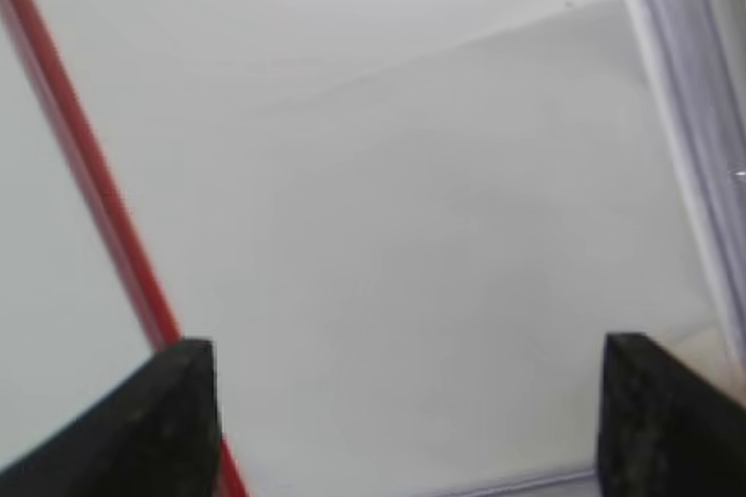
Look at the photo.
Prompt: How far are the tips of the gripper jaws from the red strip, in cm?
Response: 17.6 centimeters

